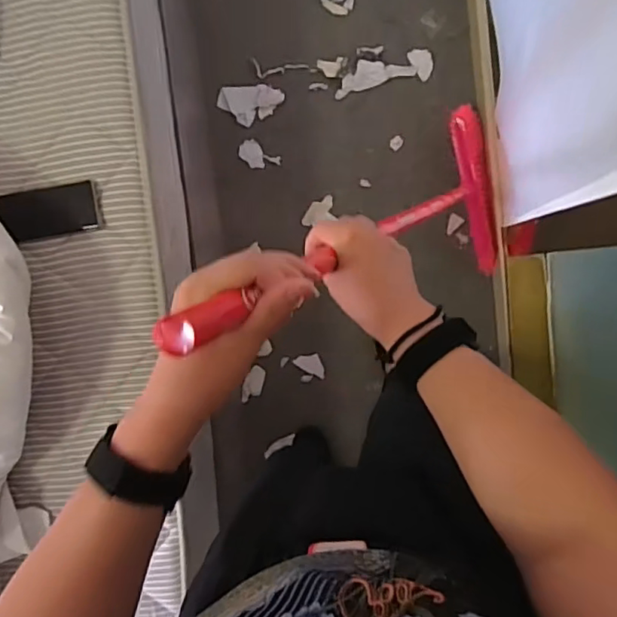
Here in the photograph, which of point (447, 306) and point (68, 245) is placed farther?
point (447, 306)

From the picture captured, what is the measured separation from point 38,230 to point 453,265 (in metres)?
0.819

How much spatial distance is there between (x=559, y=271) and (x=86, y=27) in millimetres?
927

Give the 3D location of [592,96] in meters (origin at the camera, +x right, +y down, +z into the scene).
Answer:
(0.326, -0.244, 0.657)

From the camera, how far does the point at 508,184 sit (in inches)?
43.13

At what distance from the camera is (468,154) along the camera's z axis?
112.9 cm

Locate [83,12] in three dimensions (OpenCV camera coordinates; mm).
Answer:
(-343, -450, 861)

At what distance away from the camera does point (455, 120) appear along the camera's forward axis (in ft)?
3.636

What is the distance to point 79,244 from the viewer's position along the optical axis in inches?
35.19

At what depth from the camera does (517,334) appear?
3.832ft

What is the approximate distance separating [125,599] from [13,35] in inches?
34.56

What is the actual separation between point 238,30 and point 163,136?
0.432 meters

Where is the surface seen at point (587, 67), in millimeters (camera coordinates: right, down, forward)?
(321, -277, 658)

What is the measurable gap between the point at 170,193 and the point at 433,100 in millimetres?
613

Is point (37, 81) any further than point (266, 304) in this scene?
Yes

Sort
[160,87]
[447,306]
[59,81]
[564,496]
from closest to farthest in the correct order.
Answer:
[564,496] → [59,81] → [160,87] → [447,306]

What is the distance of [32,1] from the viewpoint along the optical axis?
86.8 centimetres

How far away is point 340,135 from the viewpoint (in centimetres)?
124.5

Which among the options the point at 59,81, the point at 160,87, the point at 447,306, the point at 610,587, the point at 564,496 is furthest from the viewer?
the point at 447,306

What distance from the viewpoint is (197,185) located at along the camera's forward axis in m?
1.109

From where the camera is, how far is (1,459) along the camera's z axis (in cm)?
83.4

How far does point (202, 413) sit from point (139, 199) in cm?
61.0
